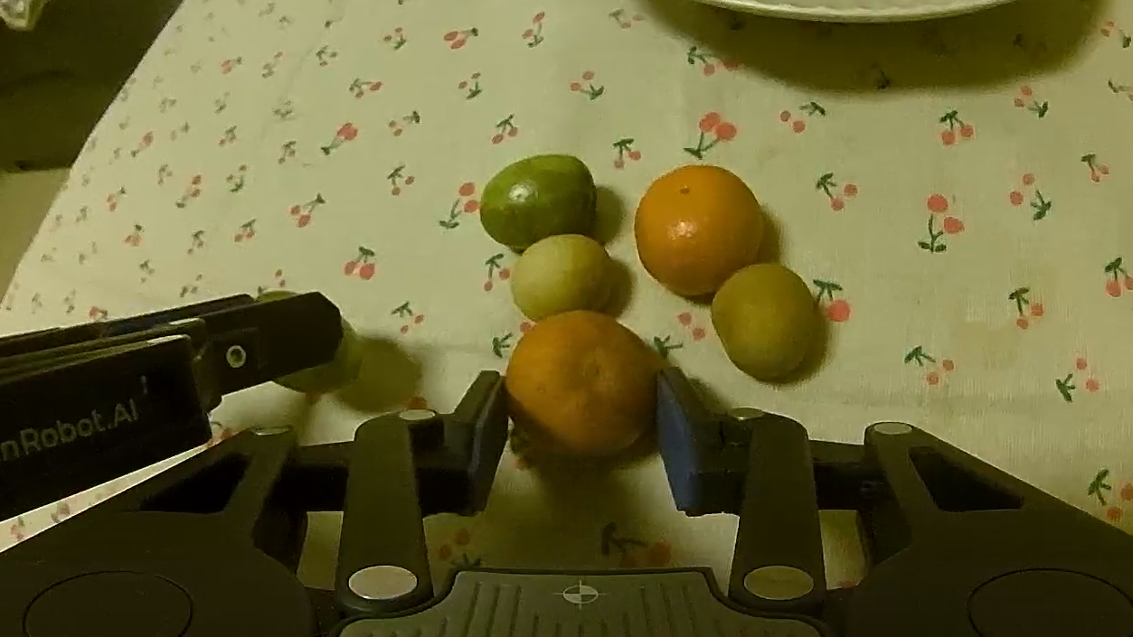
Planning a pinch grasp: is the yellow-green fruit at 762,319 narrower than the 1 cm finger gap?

no

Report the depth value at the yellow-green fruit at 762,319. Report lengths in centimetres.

In camera coordinates, the yellow-green fruit at 762,319 has a depth of 15.1 cm.

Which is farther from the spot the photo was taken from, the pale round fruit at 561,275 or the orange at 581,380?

Comparing the pale round fruit at 561,275 with the orange at 581,380, the object at greater depth is the pale round fruit.

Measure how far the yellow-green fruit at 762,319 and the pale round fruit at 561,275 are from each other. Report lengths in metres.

The distance of the yellow-green fruit at 762,319 from the pale round fruit at 561,275 is about 0.053 m.

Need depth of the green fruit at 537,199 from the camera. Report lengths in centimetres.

The estimated depth of the green fruit at 537,199 from the camera is 18.7 cm.

